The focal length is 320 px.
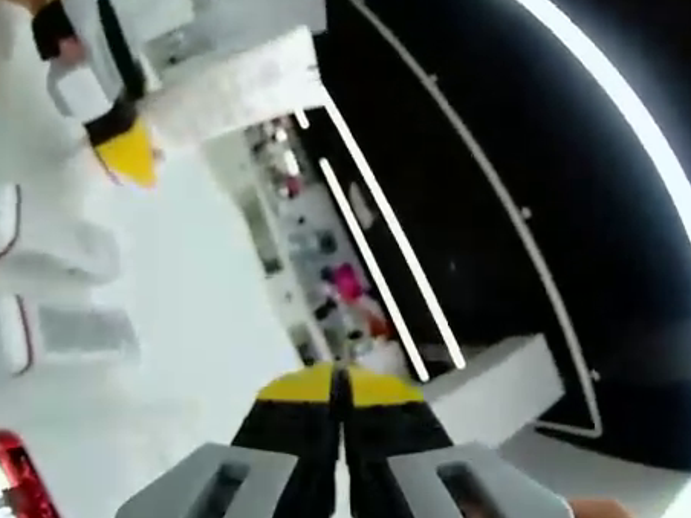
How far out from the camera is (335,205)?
18.097ft

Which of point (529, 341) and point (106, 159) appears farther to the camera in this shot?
point (529, 341)

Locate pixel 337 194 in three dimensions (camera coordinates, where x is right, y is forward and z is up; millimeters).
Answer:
(-144, 5464, 1093)

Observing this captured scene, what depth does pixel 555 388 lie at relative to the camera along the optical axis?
8.210 ft

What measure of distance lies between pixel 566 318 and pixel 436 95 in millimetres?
2360

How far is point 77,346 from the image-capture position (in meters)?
0.126

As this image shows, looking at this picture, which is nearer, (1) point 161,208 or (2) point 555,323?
(1) point 161,208

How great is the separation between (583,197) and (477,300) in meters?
2.014

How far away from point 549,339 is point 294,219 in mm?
4197

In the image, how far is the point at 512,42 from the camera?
1905 millimetres

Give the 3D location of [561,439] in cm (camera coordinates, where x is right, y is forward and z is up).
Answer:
(239.8, 263.6, -211.0)

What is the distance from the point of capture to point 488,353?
301.3cm

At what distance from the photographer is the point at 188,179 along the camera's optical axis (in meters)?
0.506

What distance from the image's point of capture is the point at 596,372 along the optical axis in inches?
81.25

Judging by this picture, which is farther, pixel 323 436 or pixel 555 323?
pixel 555 323

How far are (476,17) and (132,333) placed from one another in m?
3.134

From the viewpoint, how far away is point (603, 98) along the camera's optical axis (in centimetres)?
146.3

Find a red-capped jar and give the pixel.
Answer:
(14,500)
